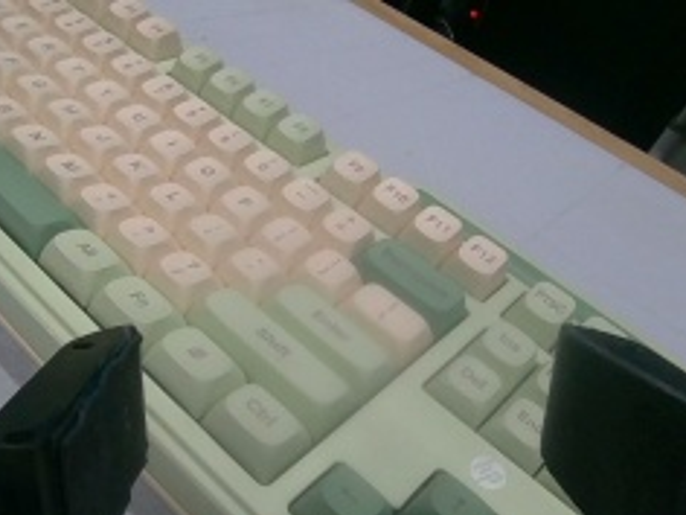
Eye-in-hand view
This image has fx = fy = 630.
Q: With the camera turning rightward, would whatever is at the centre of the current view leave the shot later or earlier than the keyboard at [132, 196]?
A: Later
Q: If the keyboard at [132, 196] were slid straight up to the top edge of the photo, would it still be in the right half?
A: No
